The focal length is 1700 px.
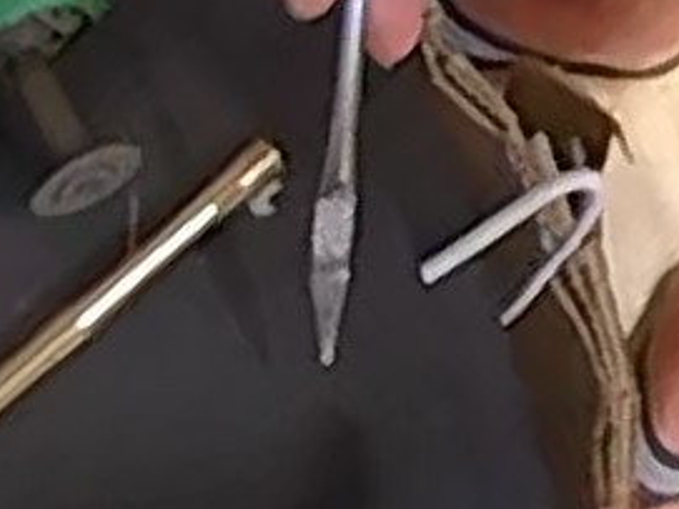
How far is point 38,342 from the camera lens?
30.3cm

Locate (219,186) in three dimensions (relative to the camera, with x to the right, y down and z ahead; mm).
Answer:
(-22, -13, 314)

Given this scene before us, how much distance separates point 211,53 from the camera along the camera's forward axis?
0.33 metres

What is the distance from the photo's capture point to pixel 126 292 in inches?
12.11

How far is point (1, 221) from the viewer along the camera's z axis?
312 mm

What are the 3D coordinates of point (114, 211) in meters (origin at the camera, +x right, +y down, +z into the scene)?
(-0.042, -0.008, 0.313)

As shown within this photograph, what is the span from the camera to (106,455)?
1.021 feet

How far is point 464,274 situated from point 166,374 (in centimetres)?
6.4

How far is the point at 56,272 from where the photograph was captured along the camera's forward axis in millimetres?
313

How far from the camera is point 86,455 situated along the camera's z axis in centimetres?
31.0

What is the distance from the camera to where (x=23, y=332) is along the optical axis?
1.006 feet

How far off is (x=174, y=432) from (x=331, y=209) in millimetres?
56

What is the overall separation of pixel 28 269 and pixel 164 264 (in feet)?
0.08

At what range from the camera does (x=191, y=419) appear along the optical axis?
31.6 cm

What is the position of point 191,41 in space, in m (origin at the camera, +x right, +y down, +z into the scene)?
(-0.029, -0.041, 0.328)

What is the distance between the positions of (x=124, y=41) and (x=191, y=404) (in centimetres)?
7.1

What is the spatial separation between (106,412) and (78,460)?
0.01 m

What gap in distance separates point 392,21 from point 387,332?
71 mm
